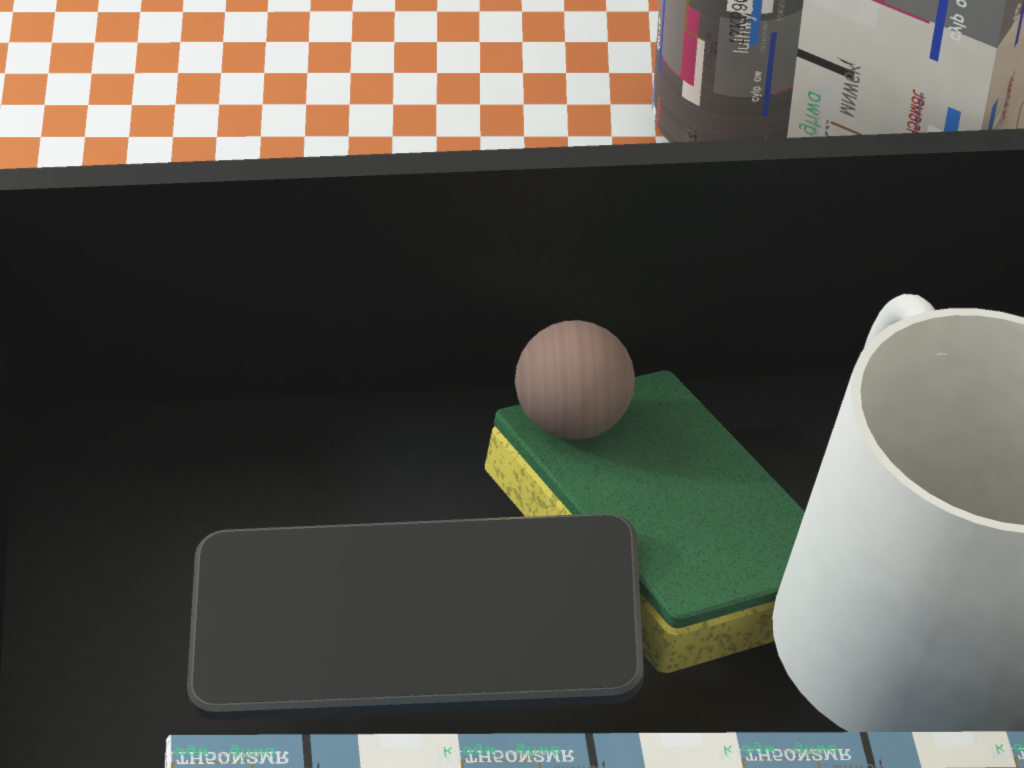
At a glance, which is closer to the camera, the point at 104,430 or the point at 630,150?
the point at 630,150

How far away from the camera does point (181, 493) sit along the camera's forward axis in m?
1.056

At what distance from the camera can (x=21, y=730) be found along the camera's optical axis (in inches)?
39.22

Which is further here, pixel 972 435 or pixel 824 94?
pixel 824 94

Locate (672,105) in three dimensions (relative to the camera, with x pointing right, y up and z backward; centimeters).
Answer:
(6.1, 10.6, -114.1)

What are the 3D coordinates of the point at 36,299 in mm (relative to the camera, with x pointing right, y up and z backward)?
(-163, 29, -1032)

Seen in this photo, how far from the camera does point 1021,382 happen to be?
3.058 ft

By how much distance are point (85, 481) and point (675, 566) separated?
0.734 ft

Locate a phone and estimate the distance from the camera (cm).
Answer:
(415, 617), 94.9 cm

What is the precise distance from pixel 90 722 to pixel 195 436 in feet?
0.400

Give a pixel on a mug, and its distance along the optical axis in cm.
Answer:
(903, 560), 87.6 cm

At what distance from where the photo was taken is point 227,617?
3.128 ft

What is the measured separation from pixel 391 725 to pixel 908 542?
21.2 cm

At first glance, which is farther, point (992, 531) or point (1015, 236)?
point (1015, 236)

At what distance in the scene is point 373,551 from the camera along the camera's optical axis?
0.966 m

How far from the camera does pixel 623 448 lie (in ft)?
3.323

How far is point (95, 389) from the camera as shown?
3.519 ft

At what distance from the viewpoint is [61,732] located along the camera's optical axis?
0.996 meters

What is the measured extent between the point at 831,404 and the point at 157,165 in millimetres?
261
